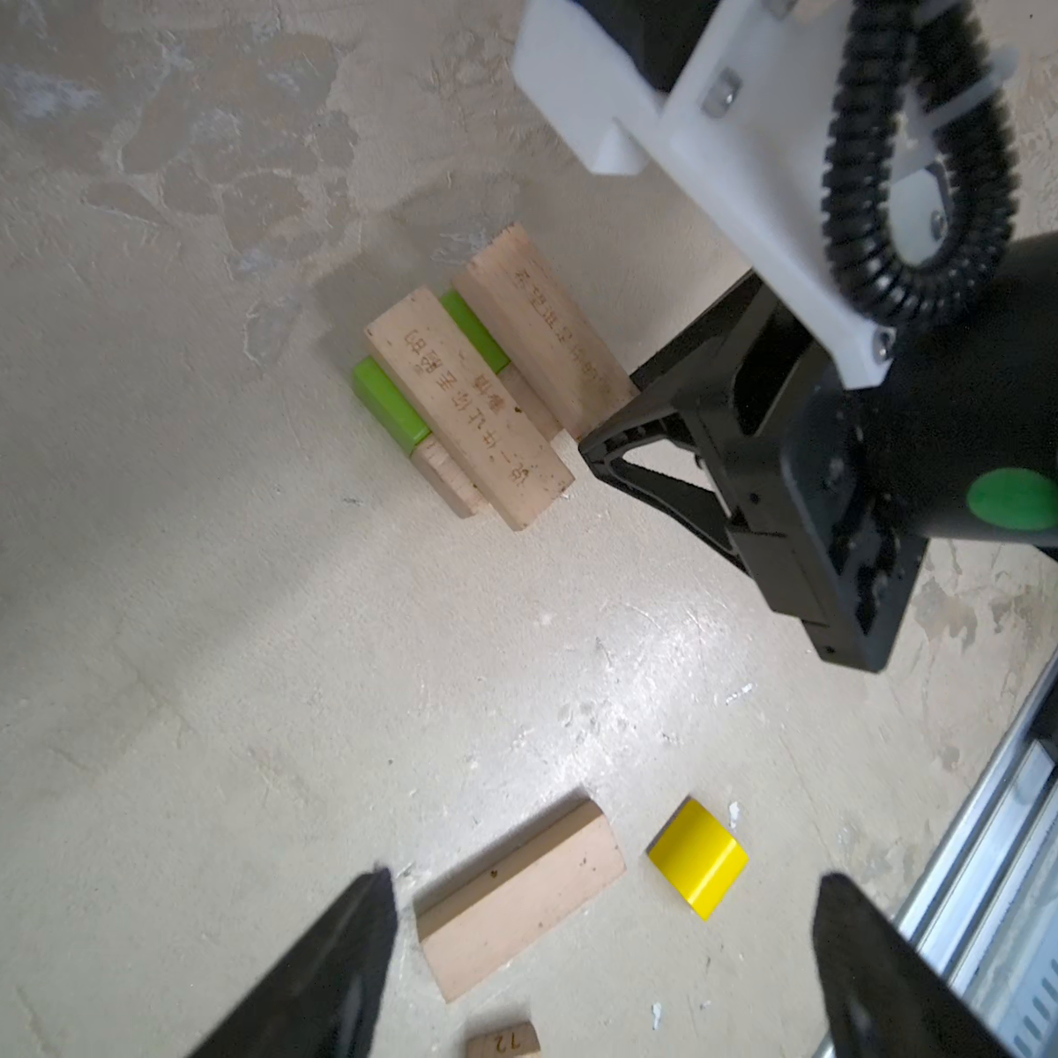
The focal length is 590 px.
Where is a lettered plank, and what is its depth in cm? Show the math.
Position in the image: (476, 420)
Opposite edges: (434, 436), (501, 384)
Size in pixels = √((501 − 434)² + (436 − 384)²) = 85 px
Physical size ≈ 2.6 cm
Depth = focal length × physical size / size in pixels = 590 × 2.6 / 85 = 18.0 cm
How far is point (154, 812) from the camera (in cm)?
18.9
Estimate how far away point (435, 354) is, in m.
0.185
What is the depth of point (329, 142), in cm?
21.8
